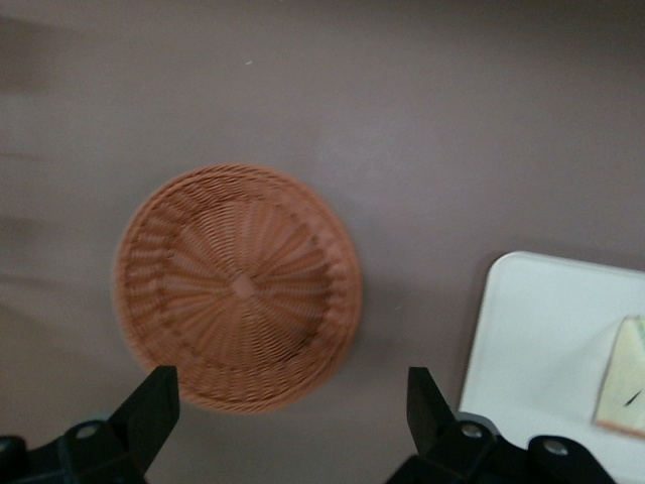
**Fingertips to the basket located at (237, 287): how far?**
Around 13.6 in.

